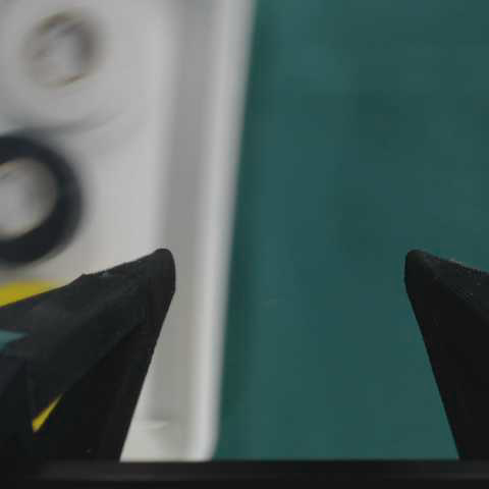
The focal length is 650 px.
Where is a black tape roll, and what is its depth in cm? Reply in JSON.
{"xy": [26, 247], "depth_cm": 33.3}
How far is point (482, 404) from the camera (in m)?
0.13
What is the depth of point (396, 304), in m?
0.35
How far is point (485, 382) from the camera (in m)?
0.13
